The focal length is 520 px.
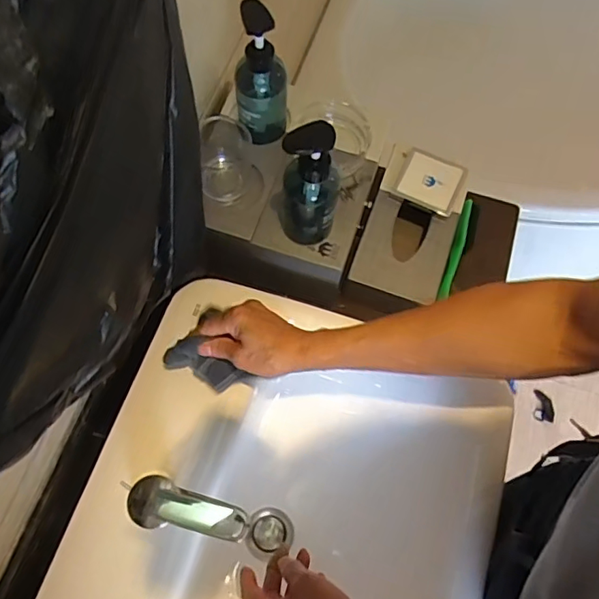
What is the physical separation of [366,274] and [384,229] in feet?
0.246

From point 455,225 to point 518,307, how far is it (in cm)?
32.7

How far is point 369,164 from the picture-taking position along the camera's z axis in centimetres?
70.1

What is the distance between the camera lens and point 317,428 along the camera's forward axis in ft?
2.251

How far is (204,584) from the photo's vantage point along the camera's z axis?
63.5cm

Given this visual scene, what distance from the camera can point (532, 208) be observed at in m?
1.041

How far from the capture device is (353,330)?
505mm

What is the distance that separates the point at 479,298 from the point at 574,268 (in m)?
0.795

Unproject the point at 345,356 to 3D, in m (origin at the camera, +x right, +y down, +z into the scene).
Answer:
(0.045, 0.055, 0.507)

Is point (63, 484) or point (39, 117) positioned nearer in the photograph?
point (39, 117)

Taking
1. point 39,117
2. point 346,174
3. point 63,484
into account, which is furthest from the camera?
point 346,174

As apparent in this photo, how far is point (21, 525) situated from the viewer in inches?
21.56

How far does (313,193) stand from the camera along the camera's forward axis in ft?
1.888

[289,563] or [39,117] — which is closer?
[39,117]

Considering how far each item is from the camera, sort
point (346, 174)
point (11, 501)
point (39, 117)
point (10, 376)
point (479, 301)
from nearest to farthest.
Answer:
1. point (39, 117)
2. point (10, 376)
3. point (479, 301)
4. point (11, 501)
5. point (346, 174)

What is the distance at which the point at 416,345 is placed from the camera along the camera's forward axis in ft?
1.574

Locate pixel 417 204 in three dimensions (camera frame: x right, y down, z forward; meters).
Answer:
(0.170, -0.137, 0.758)

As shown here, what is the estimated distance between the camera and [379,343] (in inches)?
19.39

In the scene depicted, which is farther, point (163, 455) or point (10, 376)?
point (163, 455)

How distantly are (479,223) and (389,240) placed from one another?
0.173 metres

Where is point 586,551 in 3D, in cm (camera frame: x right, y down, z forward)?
(17.5, 15.4, 31.9)

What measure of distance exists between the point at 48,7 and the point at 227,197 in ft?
1.263

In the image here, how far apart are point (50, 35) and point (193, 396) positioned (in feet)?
1.346
